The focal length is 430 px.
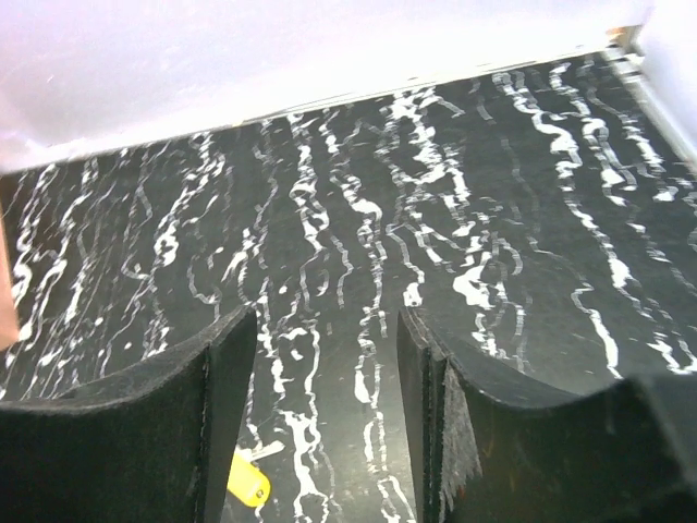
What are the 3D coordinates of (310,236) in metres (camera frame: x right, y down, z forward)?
(-0.039, -0.029, 0.436)

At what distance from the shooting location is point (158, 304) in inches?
16.59

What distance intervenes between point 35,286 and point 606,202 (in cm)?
59.2

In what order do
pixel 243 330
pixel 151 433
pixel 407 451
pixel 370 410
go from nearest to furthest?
pixel 151 433
pixel 243 330
pixel 407 451
pixel 370 410

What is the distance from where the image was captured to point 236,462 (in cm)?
32.6

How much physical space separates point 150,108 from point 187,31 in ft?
0.389

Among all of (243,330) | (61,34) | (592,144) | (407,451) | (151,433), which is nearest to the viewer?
(151,433)

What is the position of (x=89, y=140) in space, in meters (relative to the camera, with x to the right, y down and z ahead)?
(-0.351, -0.170, 0.574)

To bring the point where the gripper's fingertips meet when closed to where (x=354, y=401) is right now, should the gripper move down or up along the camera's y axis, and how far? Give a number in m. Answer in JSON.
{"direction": "down", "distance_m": 0.091}

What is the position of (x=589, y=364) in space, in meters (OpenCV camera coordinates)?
(0.185, 0.076, 0.328)

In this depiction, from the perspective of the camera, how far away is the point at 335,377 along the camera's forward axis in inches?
13.94

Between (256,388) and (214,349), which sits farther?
(256,388)

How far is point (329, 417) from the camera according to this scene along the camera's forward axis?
338 mm

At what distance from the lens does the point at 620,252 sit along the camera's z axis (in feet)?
1.225

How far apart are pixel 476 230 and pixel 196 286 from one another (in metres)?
0.279

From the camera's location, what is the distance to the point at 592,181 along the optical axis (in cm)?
41.8

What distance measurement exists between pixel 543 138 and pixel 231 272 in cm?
35.8

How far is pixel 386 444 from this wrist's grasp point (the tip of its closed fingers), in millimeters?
211

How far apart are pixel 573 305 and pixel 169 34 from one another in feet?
1.667

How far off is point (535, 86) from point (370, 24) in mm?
208

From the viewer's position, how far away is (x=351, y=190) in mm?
461

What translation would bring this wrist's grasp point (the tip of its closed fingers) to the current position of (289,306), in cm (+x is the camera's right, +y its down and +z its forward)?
(-4.7, 2.1, 24.7)

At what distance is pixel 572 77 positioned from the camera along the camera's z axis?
502mm

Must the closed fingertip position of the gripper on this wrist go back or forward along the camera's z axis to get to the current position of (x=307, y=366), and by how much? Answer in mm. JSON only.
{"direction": "forward", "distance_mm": 213}

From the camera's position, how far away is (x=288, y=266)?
42.1 cm

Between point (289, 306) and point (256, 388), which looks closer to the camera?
point (256, 388)
